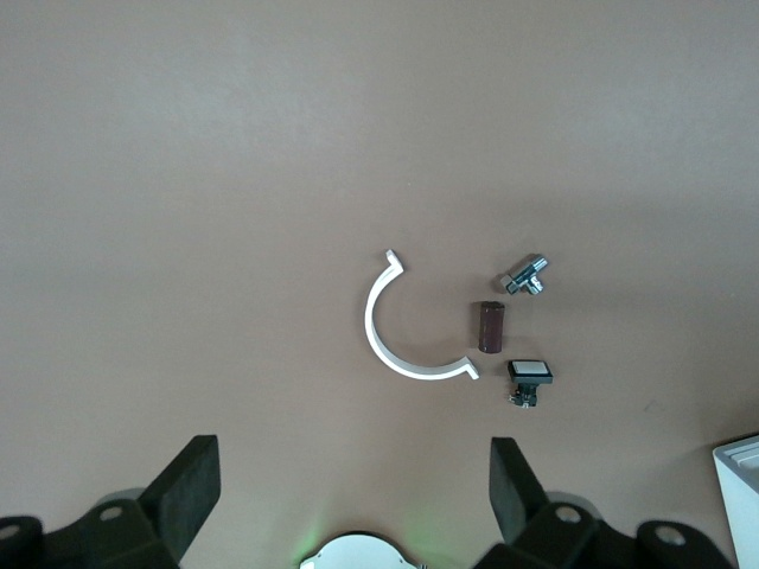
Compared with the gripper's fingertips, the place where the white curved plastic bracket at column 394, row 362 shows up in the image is higher.
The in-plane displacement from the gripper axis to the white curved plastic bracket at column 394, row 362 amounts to 2.4 centimetres to the right and 6.9 centimetres down.
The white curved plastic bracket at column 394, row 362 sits 59.4 centimetres from the camera.
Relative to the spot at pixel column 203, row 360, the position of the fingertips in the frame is lower.
